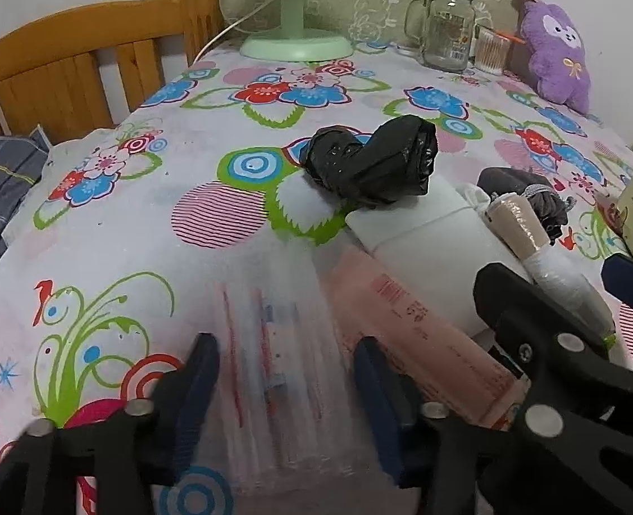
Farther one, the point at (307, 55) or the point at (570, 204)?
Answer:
point at (307, 55)
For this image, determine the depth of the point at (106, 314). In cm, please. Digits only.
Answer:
14.3
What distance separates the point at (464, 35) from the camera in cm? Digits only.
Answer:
39.8
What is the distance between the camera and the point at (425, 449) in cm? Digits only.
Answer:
6.9
